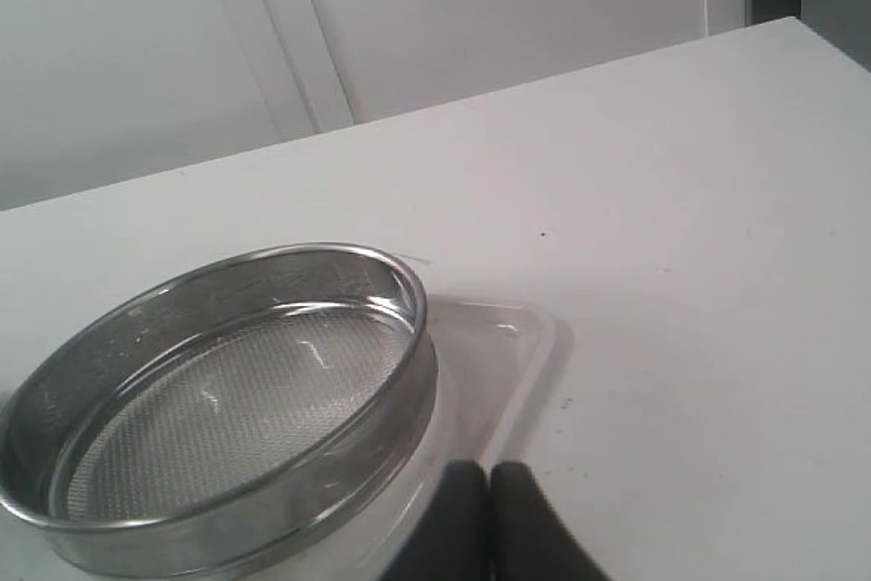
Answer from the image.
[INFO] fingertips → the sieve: 0.310 metres
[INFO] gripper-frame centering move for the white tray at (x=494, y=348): 0.013 metres to the right and 0.082 metres down
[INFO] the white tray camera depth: 0.409 metres
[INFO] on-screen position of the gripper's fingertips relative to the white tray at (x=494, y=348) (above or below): below
